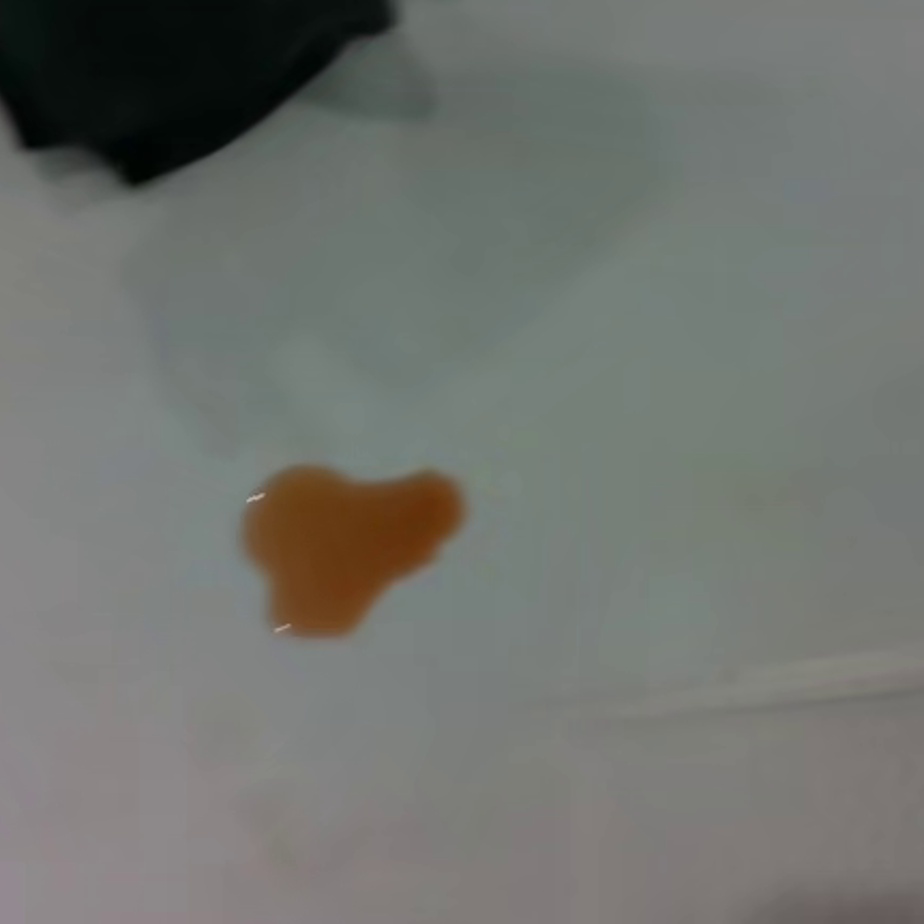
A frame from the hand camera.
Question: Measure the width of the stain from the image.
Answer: 39 mm

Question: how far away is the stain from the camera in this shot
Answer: 266 mm

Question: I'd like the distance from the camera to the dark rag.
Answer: 288 mm

